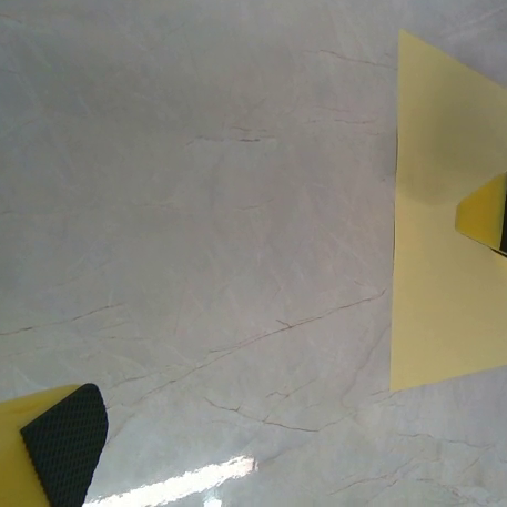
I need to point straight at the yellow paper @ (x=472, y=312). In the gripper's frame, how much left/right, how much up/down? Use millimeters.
Shift 102 millimeters to the right and 90 millimeters down.
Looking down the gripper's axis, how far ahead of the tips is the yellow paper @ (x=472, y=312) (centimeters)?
Approx. 16.2 centimeters.
